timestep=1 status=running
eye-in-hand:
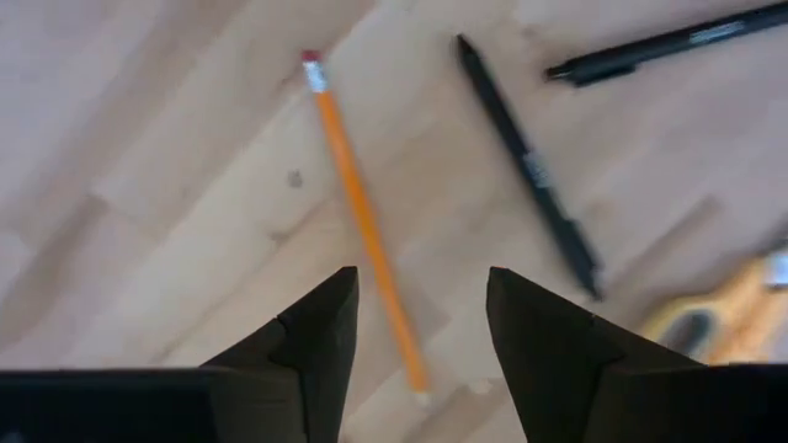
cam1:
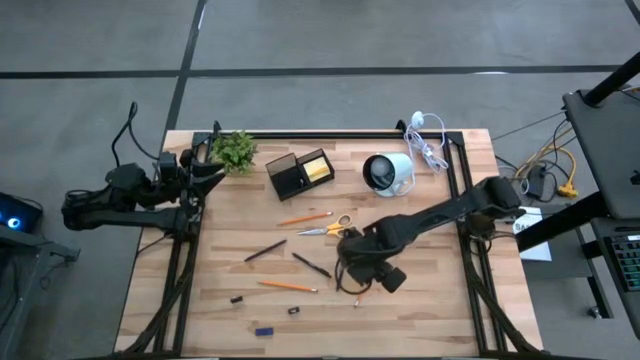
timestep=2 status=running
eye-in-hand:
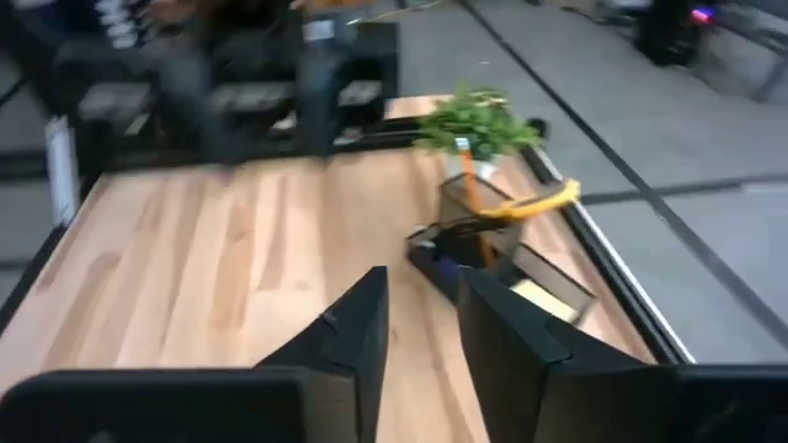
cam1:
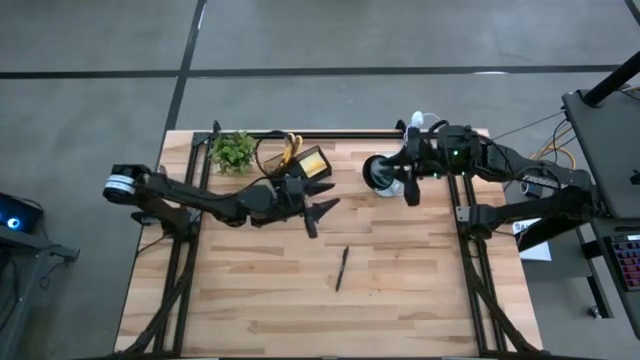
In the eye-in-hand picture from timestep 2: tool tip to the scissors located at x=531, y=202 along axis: 297 mm
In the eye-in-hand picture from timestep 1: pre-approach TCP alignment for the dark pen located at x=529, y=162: 54 mm right and 14 mm up
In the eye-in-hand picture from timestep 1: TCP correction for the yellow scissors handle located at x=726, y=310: 155 mm right and 57 mm down
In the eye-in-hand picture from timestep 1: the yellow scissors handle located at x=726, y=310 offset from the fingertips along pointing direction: 72 mm
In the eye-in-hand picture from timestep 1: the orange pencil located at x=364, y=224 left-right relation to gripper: Left
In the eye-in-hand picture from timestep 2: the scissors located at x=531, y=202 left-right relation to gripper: Right
